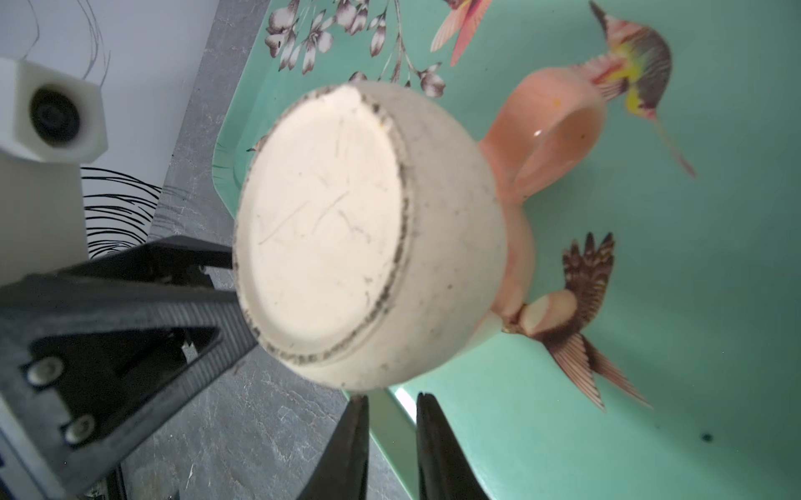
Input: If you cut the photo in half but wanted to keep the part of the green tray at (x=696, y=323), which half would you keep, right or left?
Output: right
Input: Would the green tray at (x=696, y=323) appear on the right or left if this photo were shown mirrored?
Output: left
